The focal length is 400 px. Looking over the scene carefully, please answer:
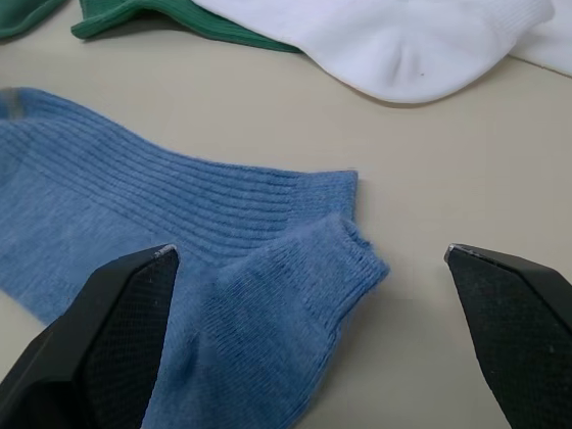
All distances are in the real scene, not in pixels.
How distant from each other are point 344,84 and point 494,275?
0.362 ft

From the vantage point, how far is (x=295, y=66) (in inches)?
7.04

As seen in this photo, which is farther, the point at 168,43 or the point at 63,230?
the point at 168,43

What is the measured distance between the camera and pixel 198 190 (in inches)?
5.44

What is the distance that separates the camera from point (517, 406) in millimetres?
74

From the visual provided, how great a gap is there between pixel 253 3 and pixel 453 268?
17.3cm

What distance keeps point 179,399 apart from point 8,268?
82mm

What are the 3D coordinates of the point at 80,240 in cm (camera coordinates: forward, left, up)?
(13.6, 7.1, -0.9)

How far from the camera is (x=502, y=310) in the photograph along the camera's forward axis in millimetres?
79

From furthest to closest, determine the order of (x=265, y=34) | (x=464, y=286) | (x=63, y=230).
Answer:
(x=265, y=34) → (x=63, y=230) → (x=464, y=286)

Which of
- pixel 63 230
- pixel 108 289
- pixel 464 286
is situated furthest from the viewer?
pixel 63 230

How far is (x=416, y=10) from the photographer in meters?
0.176

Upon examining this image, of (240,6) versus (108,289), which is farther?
(240,6)

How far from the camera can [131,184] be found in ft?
0.482

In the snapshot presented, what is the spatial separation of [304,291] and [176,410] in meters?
0.044

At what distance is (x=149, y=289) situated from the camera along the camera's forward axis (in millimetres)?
82

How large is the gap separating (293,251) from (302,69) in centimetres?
10.2

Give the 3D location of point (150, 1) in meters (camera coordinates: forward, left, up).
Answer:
(0.208, 0.072, 0.113)

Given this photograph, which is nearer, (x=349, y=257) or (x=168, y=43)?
(x=349, y=257)

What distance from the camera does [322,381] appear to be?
0.319ft

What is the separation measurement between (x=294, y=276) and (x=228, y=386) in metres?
0.032

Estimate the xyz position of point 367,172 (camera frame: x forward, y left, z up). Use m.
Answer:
(0.136, -0.028, 0.014)

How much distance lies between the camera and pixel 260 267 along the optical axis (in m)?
0.110
